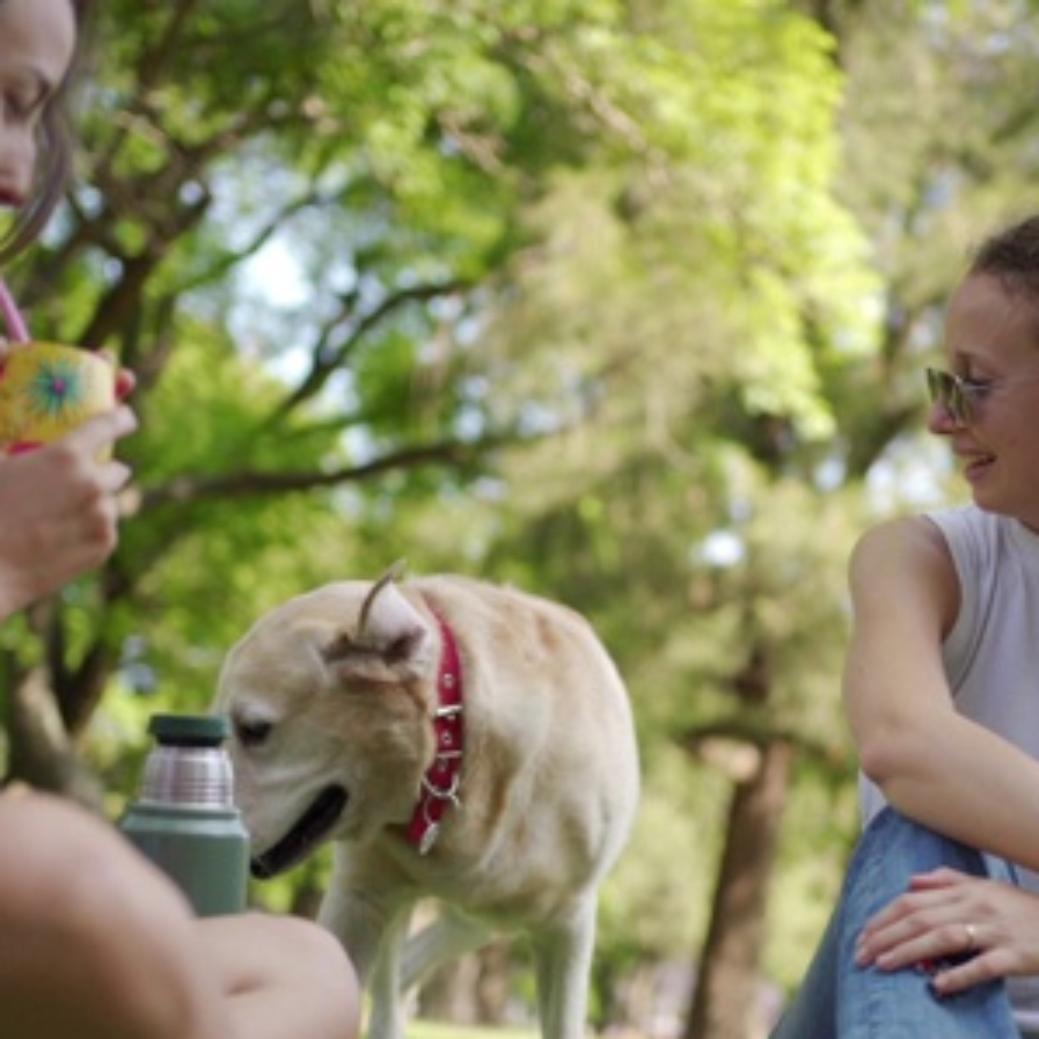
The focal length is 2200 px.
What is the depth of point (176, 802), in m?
3.389
